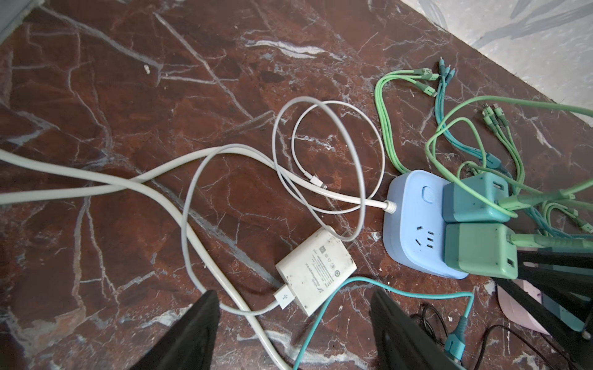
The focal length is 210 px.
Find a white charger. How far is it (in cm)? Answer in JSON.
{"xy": [315, 275], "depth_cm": 17.7}
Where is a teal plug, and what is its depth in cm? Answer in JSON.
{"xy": [471, 198], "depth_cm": 19.8}
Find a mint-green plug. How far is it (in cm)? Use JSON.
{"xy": [477, 250], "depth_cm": 18.5}
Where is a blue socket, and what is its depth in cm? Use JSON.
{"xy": [414, 230], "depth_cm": 21.0}
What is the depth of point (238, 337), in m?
0.174
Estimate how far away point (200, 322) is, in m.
0.077
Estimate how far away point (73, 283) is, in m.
0.152
